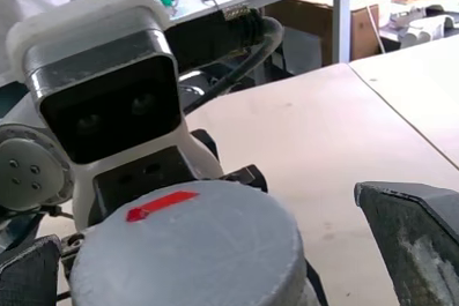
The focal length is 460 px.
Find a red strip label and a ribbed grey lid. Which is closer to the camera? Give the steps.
Red strip label: pixel (138, 213), depth ≈ 10.3 cm
Ribbed grey lid: pixel (184, 290), depth ≈ 8.0 cm
Compare the depths: 8.0 < 10.3
Closer to the camera: ribbed grey lid
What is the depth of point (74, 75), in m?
0.121
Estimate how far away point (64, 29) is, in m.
0.125
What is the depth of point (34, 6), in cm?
95.2
